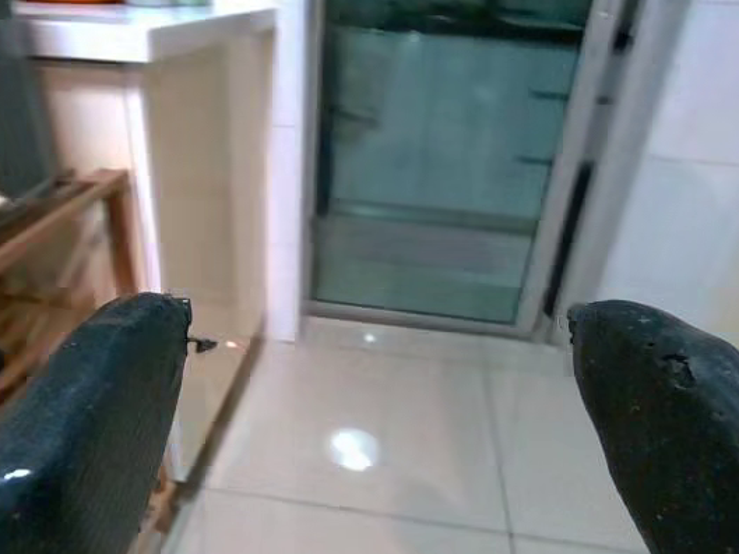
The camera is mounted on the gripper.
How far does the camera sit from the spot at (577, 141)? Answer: 120.5 centimeters
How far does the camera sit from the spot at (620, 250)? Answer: 115.5 centimeters
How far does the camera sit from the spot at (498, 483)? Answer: 104.4 centimeters
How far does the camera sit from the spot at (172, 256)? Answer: 76.6 centimeters
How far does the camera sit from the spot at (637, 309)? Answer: 8.9 centimeters
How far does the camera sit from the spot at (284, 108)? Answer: 109.9 centimeters
